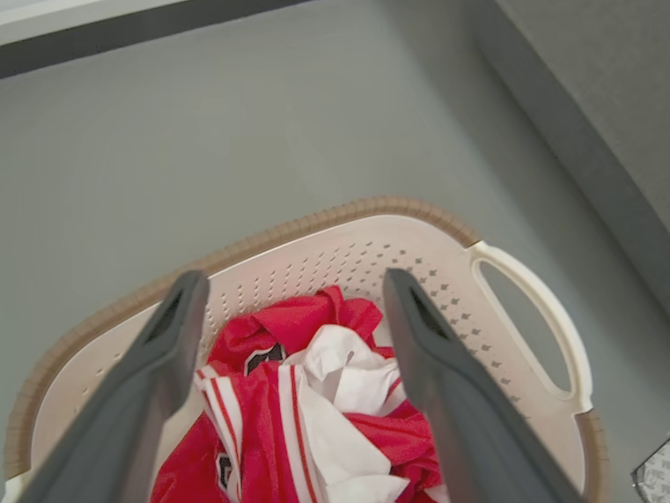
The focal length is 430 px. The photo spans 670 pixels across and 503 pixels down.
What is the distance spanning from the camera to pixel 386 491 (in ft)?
0.915

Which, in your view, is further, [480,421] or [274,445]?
[274,445]

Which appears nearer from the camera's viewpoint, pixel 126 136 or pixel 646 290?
pixel 126 136

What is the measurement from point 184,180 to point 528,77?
36.5 centimetres

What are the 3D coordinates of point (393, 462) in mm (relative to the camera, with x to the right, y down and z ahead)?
(39, 142, 296)

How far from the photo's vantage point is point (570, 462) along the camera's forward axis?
262mm

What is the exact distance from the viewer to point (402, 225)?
30.1 centimetres

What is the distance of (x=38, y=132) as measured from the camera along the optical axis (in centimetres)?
39.7

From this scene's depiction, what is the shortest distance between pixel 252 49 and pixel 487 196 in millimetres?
319

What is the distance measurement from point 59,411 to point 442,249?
253 millimetres

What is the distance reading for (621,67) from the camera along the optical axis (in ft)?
1.217

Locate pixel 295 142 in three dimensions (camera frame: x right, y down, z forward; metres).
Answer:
(-0.044, -0.120, 0.467)

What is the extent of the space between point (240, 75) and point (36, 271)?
0.299 metres

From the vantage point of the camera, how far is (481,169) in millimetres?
514

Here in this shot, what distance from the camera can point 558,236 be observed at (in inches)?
19.75

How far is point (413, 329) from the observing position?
0.086 m

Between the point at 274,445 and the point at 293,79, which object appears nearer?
the point at 274,445
